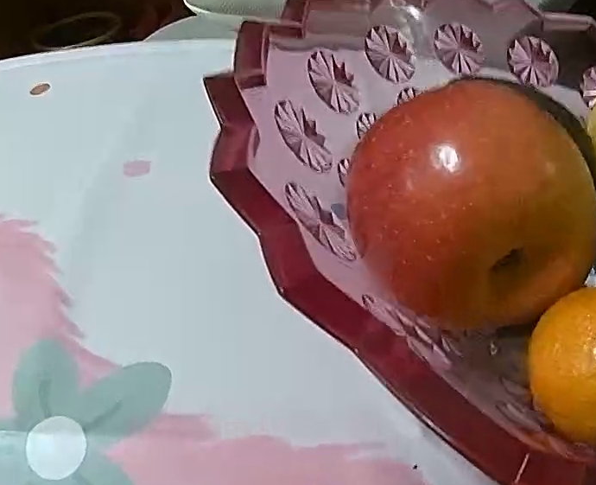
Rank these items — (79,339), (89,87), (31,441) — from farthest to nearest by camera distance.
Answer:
(89,87) → (79,339) → (31,441)

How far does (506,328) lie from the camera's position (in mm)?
144

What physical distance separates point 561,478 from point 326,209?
10.2 cm

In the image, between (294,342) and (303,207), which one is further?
(294,342)

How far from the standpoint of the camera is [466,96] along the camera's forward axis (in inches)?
4.74

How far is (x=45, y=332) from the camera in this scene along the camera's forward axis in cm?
17.2

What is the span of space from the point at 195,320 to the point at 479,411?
0.373 ft

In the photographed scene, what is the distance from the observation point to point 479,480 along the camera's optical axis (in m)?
0.145

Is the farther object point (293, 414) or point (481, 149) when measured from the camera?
point (293, 414)

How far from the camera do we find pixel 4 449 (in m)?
0.142

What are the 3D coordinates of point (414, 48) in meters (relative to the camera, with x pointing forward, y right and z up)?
(0.239, 0.052, 0.095)

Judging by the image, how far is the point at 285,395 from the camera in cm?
16.1

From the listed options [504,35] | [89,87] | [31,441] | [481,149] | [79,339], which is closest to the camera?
[481,149]

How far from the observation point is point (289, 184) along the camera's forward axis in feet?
0.485

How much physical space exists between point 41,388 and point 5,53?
4.062 feet

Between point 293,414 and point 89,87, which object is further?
point 89,87

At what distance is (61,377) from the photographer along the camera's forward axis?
16.1cm

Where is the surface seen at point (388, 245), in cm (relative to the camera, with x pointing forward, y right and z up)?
(12.1, 2.0, -0.1)

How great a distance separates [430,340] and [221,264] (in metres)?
0.093

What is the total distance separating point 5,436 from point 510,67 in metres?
0.275

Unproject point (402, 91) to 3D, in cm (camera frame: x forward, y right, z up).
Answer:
(23.2, 4.5, 7.0)

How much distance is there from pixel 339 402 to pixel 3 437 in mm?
111

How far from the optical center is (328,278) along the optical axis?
105mm
